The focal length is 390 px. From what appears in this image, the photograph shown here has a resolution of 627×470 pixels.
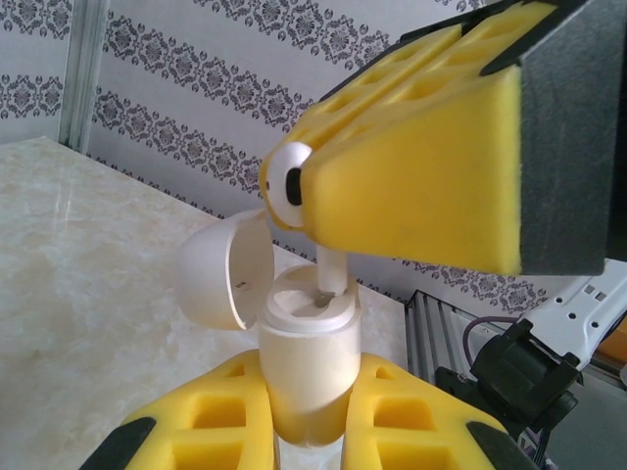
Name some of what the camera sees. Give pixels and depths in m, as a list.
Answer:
- white charging case [309, 343]: 0.068 m
- white earbud [291, 187]: 0.071 m

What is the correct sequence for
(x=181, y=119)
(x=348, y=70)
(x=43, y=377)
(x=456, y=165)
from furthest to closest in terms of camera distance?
(x=181, y=119) → (x=348, y=70) → (x=43, y=377) → (x=456, y=165)

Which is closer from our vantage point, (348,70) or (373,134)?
(373,134)

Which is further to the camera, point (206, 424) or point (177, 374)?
point (177, 374)

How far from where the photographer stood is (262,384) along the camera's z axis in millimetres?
74

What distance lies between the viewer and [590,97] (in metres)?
0.07

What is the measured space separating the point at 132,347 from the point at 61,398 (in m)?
0.08

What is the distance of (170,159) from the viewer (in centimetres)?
73.6

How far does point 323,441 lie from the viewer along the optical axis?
0.08 m

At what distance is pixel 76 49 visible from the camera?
0.67 metres

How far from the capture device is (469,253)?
65 millimetres

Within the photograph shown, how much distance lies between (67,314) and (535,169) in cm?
42.5

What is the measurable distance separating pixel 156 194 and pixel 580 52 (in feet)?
2.22

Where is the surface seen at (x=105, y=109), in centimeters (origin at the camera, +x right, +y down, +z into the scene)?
(-38.3, -24.6, 72.6)

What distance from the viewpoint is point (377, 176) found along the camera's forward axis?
0.06 m

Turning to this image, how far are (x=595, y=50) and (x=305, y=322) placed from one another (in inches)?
2.64

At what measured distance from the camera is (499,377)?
37.5 cm

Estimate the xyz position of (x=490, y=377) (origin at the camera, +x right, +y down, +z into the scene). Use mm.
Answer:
(182, 139, 380)
